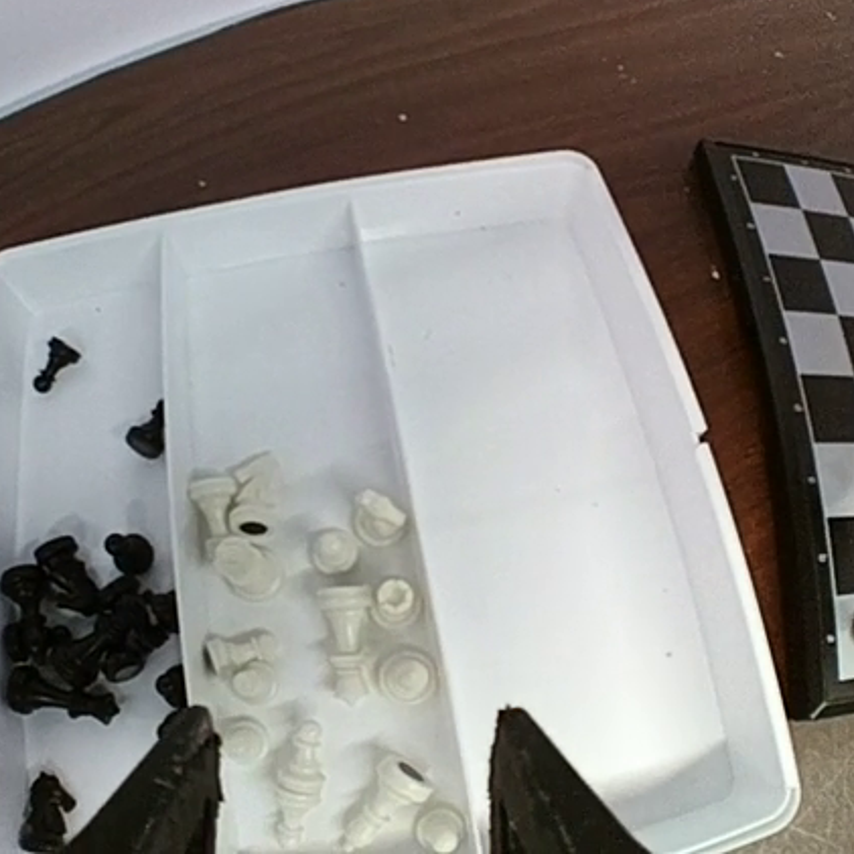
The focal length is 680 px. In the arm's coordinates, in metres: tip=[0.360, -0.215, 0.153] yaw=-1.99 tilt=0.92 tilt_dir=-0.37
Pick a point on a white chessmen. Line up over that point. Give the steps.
White chessmen: at (301, 781)
Where the gripper would land: (377, 730)
Offset right in the picture: about -0.025 m
Offset up in the picture: about -0.019 m
Picture right, in the arm's axes = (cos(yaw), sin(yaw)) = (cos(-1.99), sin(-1.99)) = (-0.407, -0.913)
Picture up, in the arm's axes = (-sin(yaw), cos(yaw)) = (0.913, -0.407)
Move = offset right * picture right + offset up * picture up = -0.025 * (-0.407, -0.913) + (-0.019) * (0.913, -0.407) = (-0.007, 0.031) m
New position = tip + move = (0.360, -0.215) + (-0.007, 0.031) = (0.353, -0.184) m
Length of the move = sqrt((-0.007)^2 + 0.031^2) = 0.032 m
Lined up already (within 0.02 m)? 0.032 >= 0.02, so no
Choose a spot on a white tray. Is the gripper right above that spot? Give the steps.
White tray: at (441, 337)
Where the gripper would land: (377, 730)
Offset right in the picture: about 0.027 m
Offset up in the picture: about 0.152 m
Picture right, in the arm's axes = (cos(yaw), sin(yaw)) = (cos(-1.99), sin(-1.99)) = (-0.407, -0.913)
Picture up, in the arm's axes = (-sin(yaw), cos(yaw)) = (0.913, -0.407)
Move = offset right * picture right + offset up * picture up = 0.027 * (-0.407, -0.913) + 0.152 * (0.913, -0.407) = (0.128, -0.087) m
New position = tip + move = (0.360, -0.215) + (0.128, -0.087) = (0.488, -0.302) m
Length of the move = sqrt(0.128^2 + (-0.087)^2) = 0.155 m
Lined up (within 0.02 m)? 0.155 >= 0.02, so no
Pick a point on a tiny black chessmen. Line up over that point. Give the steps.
Tiny black chessmen: at (61, 356)
Where the gripper would land: (377, 730)
Offset right in the picture: about -0.132 m
Offset up in the picture: about 0.142 m
Picture right, in the arm's axes = (cos(yaw), sin(yaw)) = (cos(-1.99), sin(-1.99)) = (-0.407, -0.913)
Picture up, in the arm's axes = (-sin(yaw), cos(yaw)) = (0.913, -0.407)
Move = offset right * picture right + offset up * picture up = -0.132 * (-0.407, -0.913) + 0.142 * (0.913, -0.407) = (0.183, 0.063) m
New position = tip + move = (0.360, -0.215) + (0.183, 0.063) = (0.543, -0.152) m
Length of the move = sqrt(0.183^2 + 0.063^2) = 0.194 m
Lined up already (within 0.02 m)? 0.194 >= 0.02, so no
